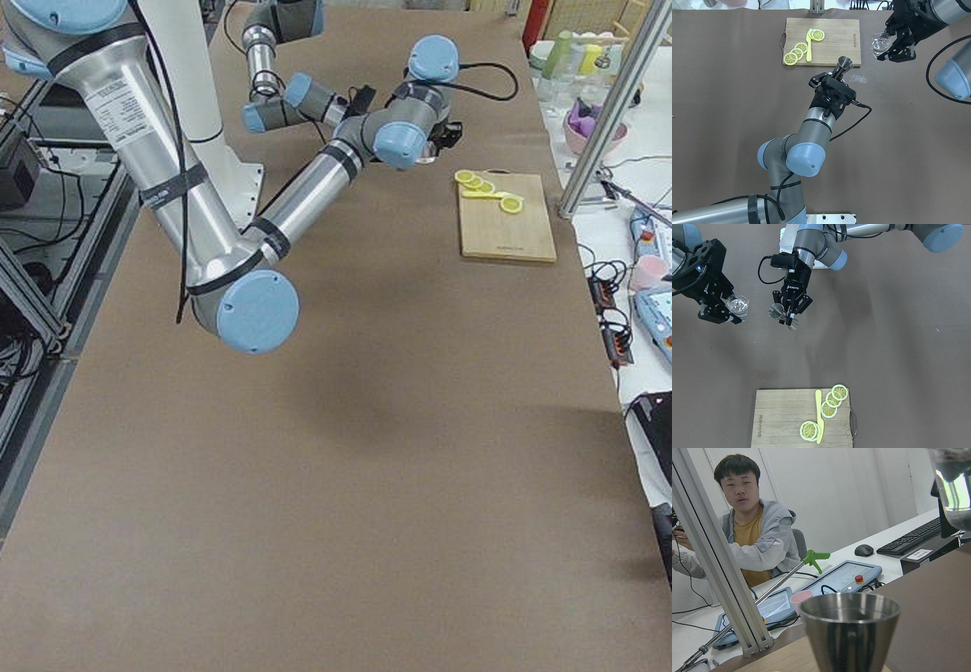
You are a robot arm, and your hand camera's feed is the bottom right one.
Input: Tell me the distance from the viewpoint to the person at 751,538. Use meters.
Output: 1.314 m
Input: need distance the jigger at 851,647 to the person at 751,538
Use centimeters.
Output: 125.6 cm
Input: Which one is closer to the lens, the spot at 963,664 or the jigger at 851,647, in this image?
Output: the jigger at 851,647
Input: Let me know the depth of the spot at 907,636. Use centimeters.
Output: 50.7 cm
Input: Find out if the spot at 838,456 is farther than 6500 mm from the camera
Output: no
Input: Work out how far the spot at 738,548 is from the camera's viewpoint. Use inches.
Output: 45.5 in
